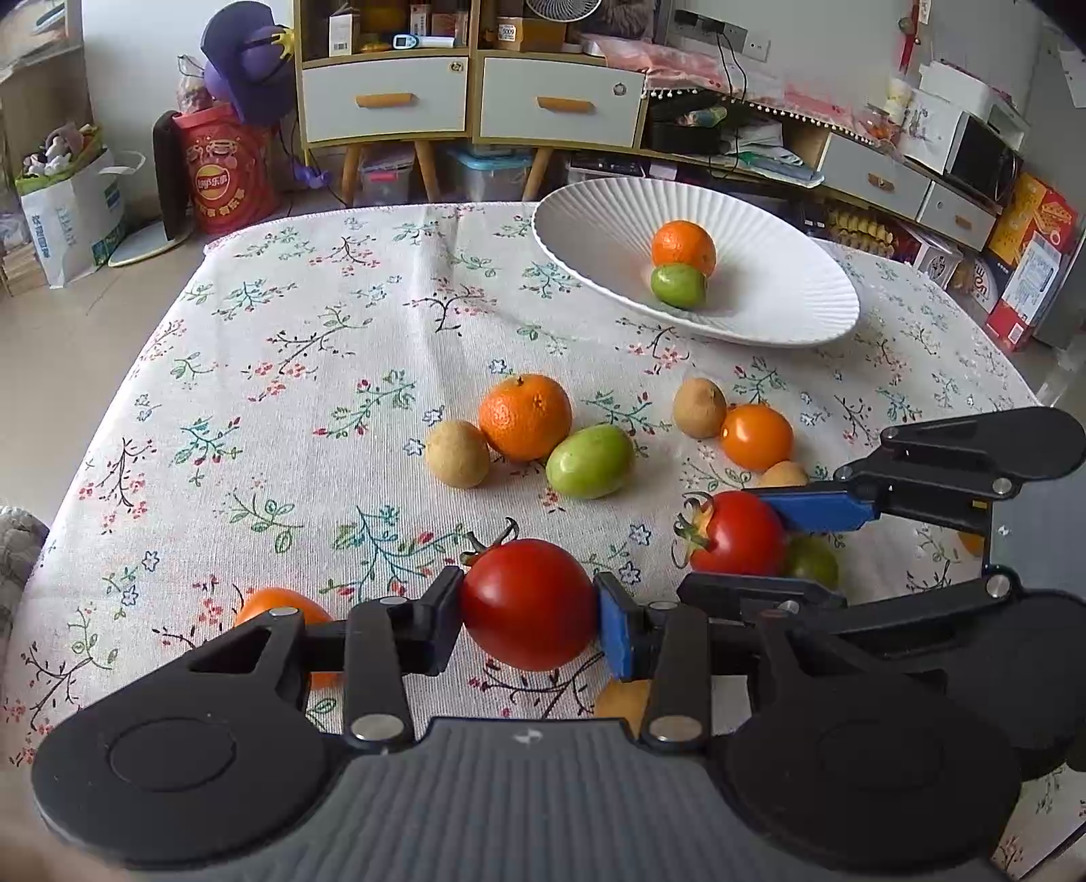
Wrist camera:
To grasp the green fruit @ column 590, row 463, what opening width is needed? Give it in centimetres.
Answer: 3.6
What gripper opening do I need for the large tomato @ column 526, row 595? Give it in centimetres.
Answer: 3.6
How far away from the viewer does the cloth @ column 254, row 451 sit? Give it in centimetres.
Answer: 20.4
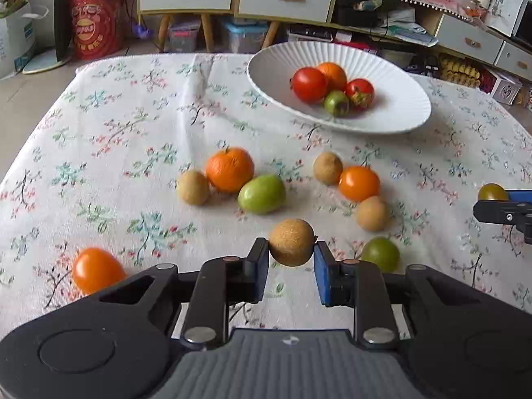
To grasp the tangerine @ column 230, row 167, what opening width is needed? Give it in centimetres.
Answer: 3.6
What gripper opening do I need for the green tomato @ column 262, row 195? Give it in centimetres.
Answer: 3.5
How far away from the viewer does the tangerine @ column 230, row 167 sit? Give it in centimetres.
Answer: 21.9
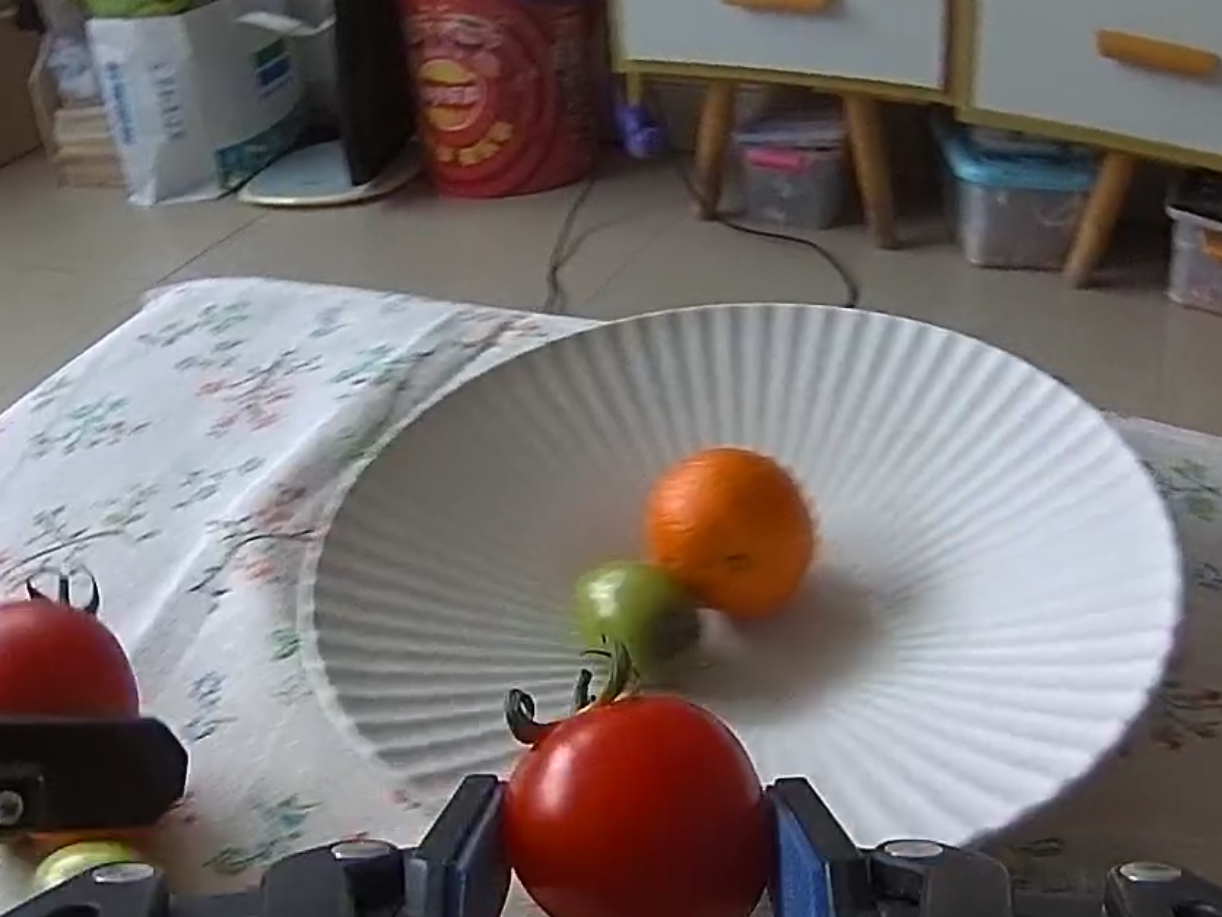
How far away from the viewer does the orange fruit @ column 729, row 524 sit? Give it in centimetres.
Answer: 26.6
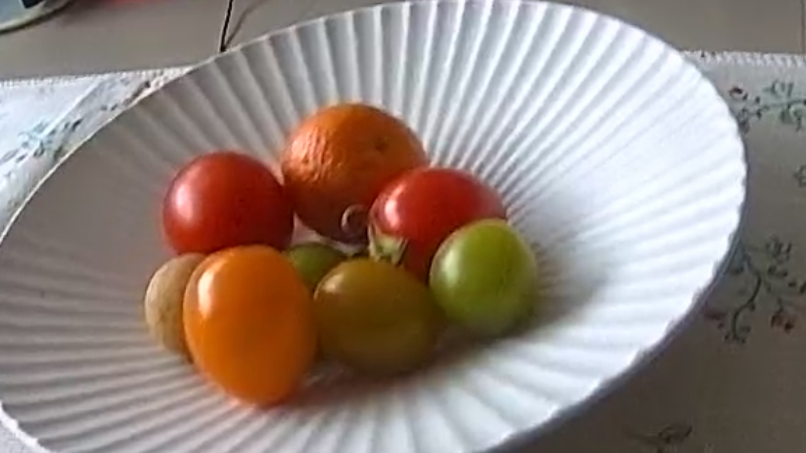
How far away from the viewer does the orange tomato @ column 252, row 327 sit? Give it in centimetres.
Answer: 23.8
